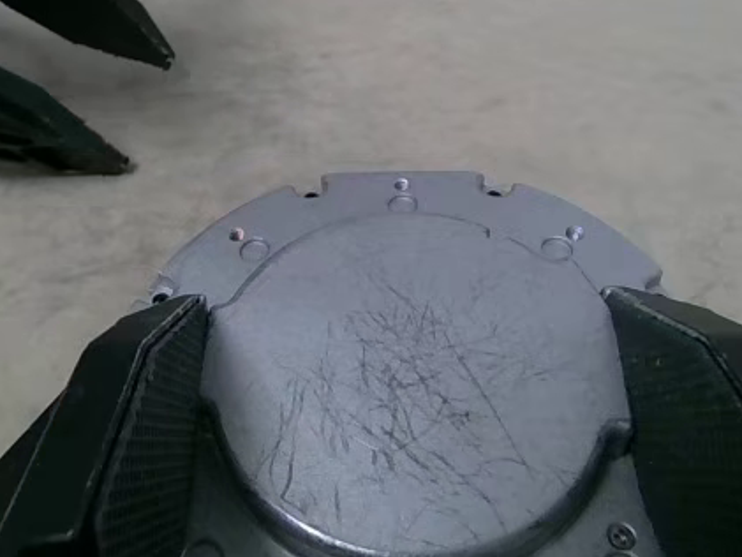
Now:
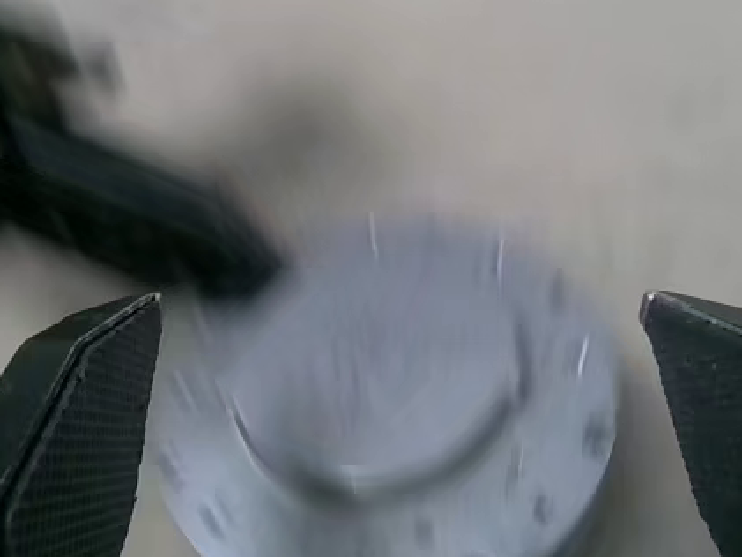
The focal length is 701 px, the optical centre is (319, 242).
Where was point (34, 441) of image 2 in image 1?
on the gripper
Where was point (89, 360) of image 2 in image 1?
on the gripper
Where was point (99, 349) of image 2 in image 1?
on the gripper
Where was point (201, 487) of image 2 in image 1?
moved
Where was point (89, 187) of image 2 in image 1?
moved
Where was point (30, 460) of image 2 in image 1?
on the gripper
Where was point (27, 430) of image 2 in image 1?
on the gripper
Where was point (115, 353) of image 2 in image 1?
on the gripper
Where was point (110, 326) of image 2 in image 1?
on the gripper
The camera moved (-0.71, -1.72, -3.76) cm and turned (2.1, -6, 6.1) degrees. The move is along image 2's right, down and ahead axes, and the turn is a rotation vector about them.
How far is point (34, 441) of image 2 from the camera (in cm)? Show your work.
Same point in image 1: it moves with the camera, so can't triangulate
Depth: about 6.2 cm
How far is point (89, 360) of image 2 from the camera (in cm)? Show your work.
Same point in image 1: it moves with the camera, so can't triangulate
Depth: about 7.4 cm
